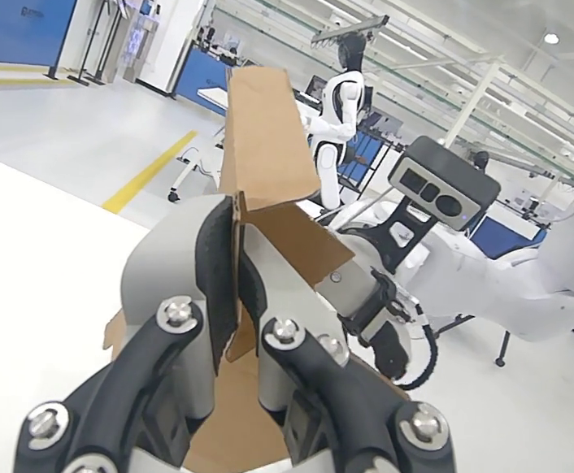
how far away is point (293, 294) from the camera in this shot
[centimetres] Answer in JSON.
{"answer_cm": 10}
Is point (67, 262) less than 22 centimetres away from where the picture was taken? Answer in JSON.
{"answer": false}
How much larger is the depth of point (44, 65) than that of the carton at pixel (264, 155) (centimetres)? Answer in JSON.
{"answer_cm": 364}
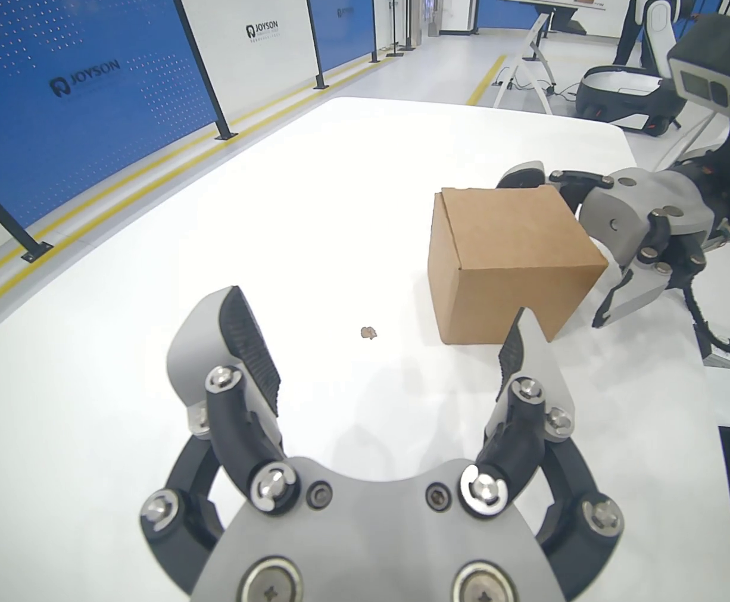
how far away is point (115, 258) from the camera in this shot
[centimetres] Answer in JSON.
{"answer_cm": 31}
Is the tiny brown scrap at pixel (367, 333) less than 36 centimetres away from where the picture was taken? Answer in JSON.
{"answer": true}
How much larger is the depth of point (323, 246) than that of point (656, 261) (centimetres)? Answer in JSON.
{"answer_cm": 15}
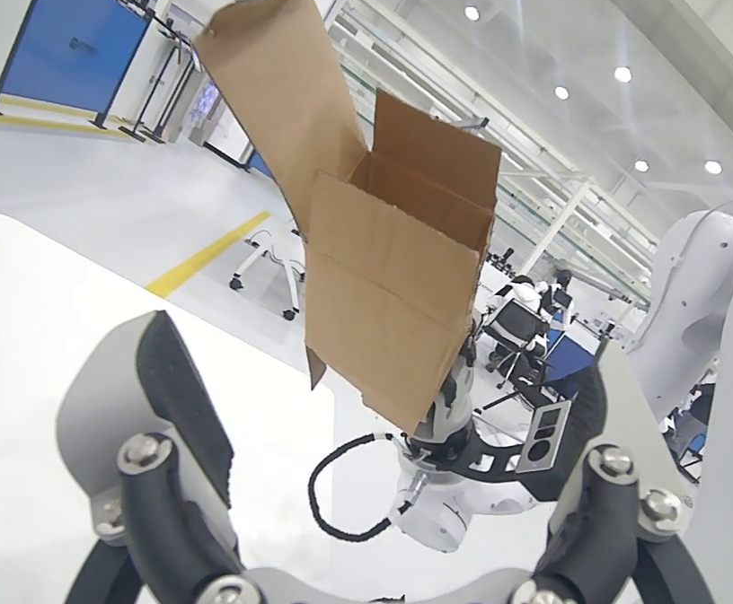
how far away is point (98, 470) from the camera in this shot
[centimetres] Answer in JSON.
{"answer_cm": 8}
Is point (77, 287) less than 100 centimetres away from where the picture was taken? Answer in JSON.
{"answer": true}
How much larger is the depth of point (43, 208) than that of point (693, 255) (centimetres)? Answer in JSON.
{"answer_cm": 187}
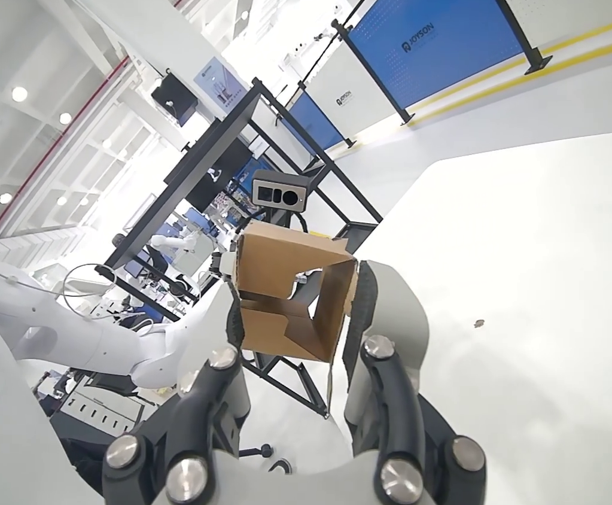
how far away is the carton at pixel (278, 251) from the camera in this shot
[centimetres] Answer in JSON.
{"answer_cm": 20}
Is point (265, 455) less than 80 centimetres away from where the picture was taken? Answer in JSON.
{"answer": false}
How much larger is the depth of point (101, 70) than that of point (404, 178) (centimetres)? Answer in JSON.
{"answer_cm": 216}
